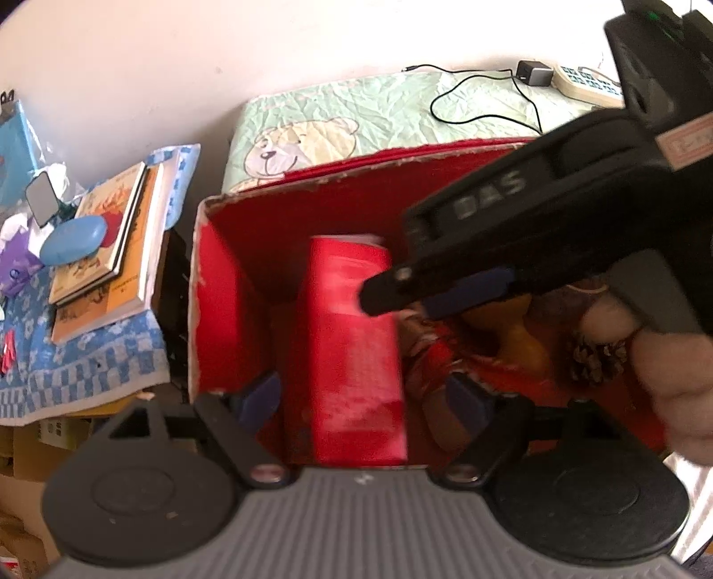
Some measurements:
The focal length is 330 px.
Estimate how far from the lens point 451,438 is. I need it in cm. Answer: About 19.5 cm.
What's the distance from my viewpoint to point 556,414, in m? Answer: About 0.081 m.
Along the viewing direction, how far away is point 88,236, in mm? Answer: About 294 mm.
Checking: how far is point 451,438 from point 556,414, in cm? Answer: About 12.7 cm.
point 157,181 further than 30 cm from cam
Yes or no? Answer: Yes.
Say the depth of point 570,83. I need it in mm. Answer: About 423 mm.
